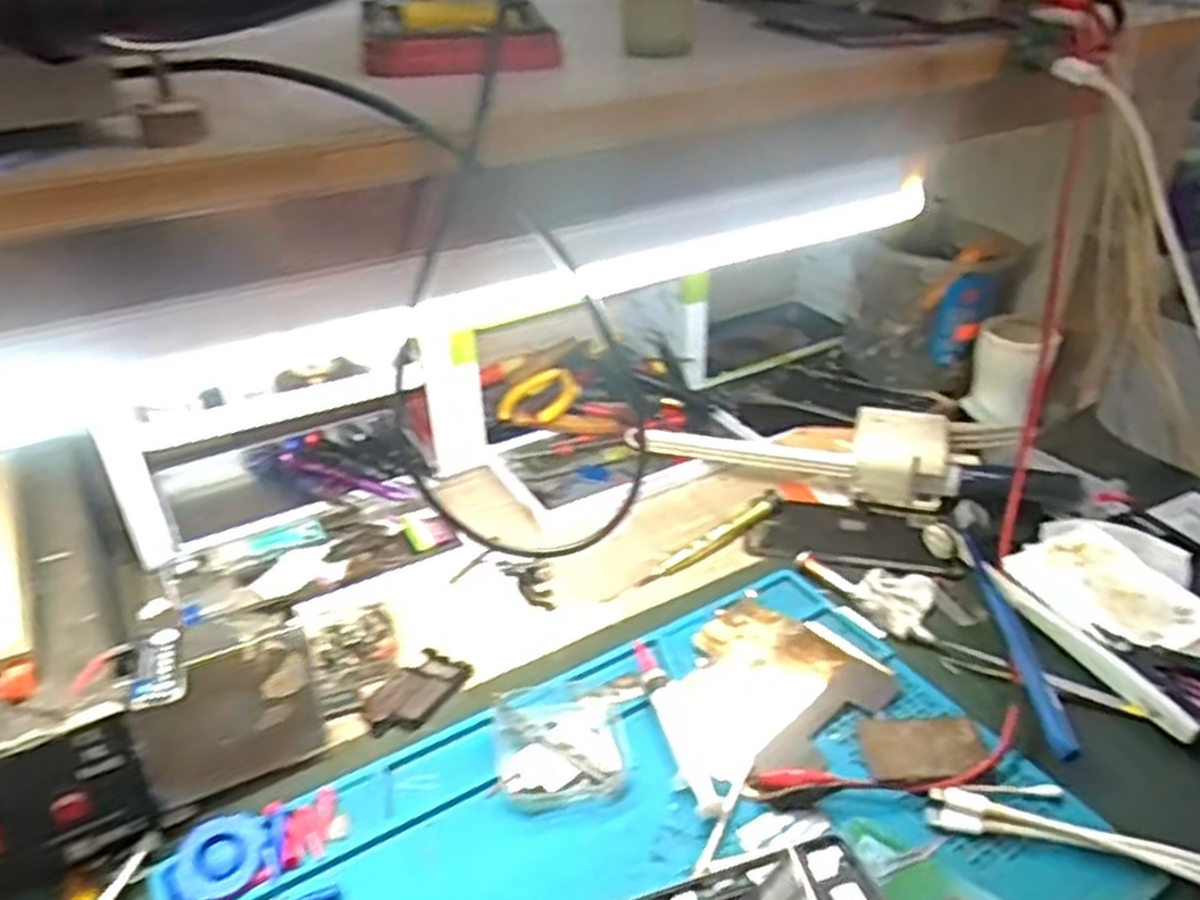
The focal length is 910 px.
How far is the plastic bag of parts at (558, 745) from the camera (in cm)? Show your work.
Edges: (495, 752), (623, 753)
True size across the line of sight ≈ 6.4 cm
Apparent size = √((623 − 495)² + (753 − 752)²) = 128 px
Distance from the camera = focal length × true size / apparent size = 910 × 6.4 / 128 = 45.5 cm
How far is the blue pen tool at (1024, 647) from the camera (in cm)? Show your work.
Edges: (969, 532), (1071, 761)
True size across the line of sight ≈ 13.9 cm
Apparent size = √((1071 − 969)² + (761 − 532)²) = 251 px
Distance from the camera = focal length × true size / apparent size = 910 × 13.9 / 251 = 50.4 cm
